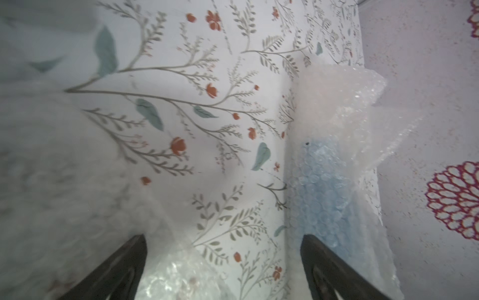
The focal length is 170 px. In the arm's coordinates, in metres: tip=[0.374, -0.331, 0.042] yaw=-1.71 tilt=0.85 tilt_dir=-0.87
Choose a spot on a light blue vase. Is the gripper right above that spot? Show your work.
Light blue vase: at (323, 197)
Going straight down, the gripper lands at: (201, 227)
Offset right in the picture ≈ 0.113 m
Offset up in the picture ≈ 0.014 m
Picture right, in the arm's axes = (cos(yaw), sin(yaw)) = (cos(-1.71), sin(-1.71)) = (-0.139, -0.990)
Picture up, in the arm's axes = (-sin(yaw), cos(yaw)) = (0.990, -0.139)
Move = offset right * picture right + offset up * picture up = 0.113 * (-0.139, -0.990) + 0.014 * (0.990, -0.139) = (-0.002, -0.114) m
Target = tip + move = (0.374, -0.331) + (-0.002, -0.114) = (0.372, -0.445) m
Distance to move = sqrt((-0.002)^2 + (-0.114)^2) = 0.114 m
Lined up (within 0.02 m)? 0.114 >= 0.02, so no
